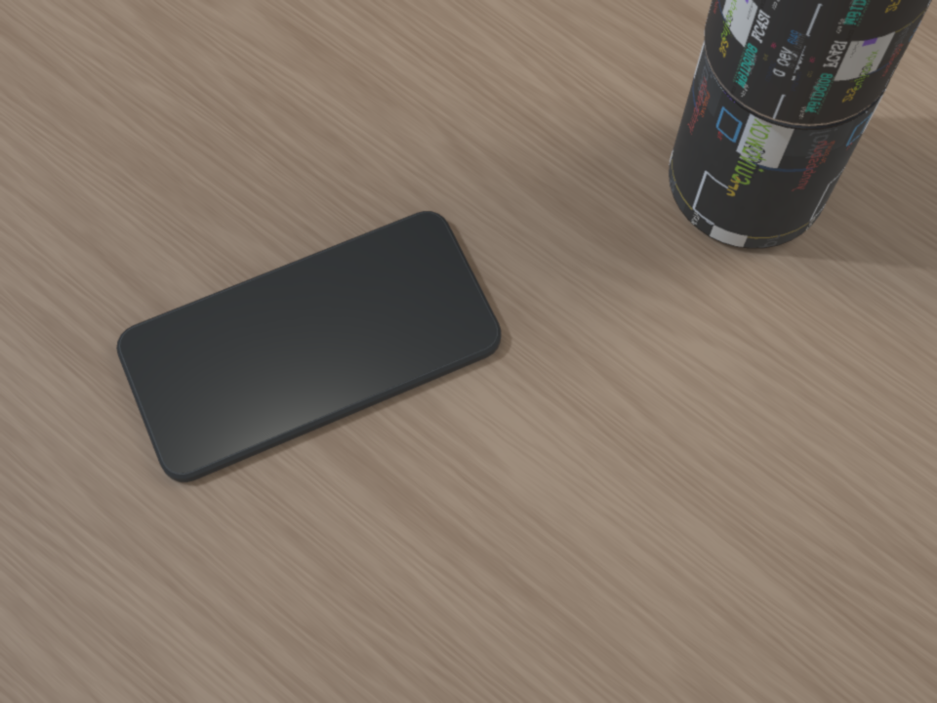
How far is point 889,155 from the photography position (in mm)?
635

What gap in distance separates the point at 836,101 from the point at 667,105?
0.158 metres

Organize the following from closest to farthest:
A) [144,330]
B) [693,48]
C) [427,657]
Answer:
1. [427,657]
2. [144,330]
3. [693,48]

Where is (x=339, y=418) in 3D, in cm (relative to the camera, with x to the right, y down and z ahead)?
(-5.6, 2.9, 57.9)

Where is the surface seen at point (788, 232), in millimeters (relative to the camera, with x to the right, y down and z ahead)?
(143, -53, 601)

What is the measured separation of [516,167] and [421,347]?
104mm

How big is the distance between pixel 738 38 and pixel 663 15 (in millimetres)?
186

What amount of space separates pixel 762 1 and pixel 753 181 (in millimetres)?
112

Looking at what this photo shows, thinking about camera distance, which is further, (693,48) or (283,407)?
(693,48)

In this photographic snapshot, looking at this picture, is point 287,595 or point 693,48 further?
point 693,48

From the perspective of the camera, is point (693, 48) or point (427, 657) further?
point (693, 48)

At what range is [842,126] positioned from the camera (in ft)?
1.706

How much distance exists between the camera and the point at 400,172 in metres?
0.629

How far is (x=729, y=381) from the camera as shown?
0.590 metres

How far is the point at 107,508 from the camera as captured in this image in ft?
1.857

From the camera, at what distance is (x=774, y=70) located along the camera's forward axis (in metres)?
0.483

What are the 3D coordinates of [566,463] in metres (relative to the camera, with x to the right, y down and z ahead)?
(0.042, 0.048, 0.575)

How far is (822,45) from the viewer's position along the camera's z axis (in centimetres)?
46.1

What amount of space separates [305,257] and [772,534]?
0.236 m

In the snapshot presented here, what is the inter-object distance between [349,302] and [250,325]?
45 millimetres

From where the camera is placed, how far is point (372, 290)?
0.596 metres

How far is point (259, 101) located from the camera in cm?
64.3

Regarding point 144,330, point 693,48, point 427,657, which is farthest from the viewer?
point 693,48
